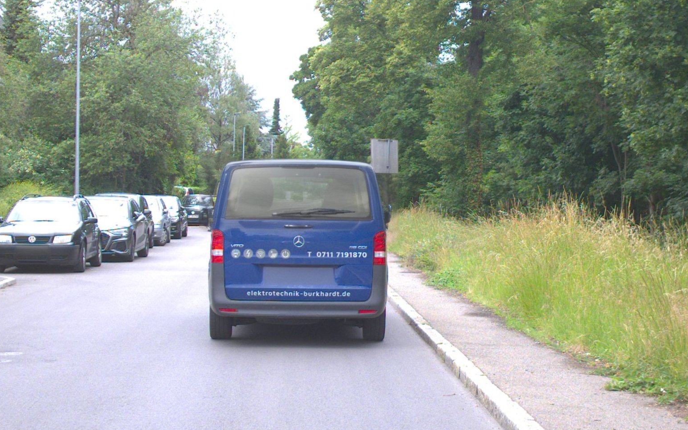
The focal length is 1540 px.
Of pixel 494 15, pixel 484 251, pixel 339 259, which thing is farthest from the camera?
pixel 494 15

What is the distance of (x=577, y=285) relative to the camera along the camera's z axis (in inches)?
752

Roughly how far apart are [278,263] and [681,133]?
745 inches

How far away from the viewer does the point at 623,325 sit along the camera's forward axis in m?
14.5

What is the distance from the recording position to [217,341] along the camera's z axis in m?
15.8

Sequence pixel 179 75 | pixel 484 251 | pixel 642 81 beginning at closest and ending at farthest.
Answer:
pixel 484 251 → pixel 642 81 → pixel 179 75

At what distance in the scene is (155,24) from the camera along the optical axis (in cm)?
7163

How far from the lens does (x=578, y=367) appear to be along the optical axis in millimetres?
13705

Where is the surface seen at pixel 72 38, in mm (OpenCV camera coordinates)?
(-13066, -8456, 73991)

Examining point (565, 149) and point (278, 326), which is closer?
point (278, 326)

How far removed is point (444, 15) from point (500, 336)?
30439 mm

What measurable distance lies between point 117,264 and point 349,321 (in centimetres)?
1815

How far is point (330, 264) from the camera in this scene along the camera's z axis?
1501 centimetres

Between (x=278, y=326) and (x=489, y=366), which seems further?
(x=278, y=326)

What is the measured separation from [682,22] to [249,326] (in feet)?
58.4

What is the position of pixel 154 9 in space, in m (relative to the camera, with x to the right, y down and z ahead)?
(-9.24, -9.96, 75.08)

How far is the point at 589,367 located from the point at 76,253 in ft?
53.7

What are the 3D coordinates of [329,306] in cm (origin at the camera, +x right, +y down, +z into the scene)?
(-14, 88, 1503)

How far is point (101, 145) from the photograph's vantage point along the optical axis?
69182 millimetres

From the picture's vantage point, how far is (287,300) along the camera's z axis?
15.1m

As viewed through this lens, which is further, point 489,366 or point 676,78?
point 676,78

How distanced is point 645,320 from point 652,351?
0.69 meters

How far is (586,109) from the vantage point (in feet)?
171
